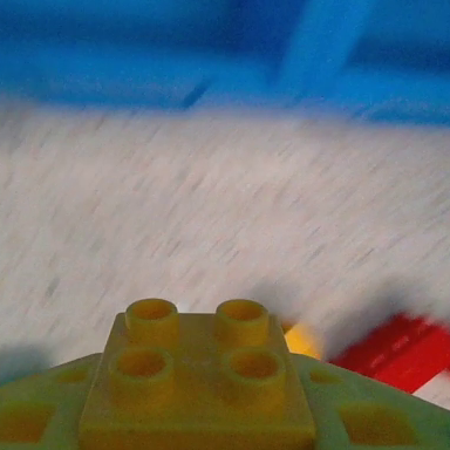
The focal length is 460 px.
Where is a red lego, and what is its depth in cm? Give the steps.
Location: (403, 354)
Edges: (381, 326), (422, 384)
Size in the image = sqrt((422 - 381)^2 + (384 - 326)^2) = 71 px
True size: about 3.4 cm
Distance from the camera = focal length * true size / size in the image = 460 * 3.4 / 71 = 22.0 cm
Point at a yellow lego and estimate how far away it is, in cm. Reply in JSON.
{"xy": [195, 403], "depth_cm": 6.0}
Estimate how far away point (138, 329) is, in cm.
7.2
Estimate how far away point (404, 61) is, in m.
0.263
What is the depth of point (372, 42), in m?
0.260
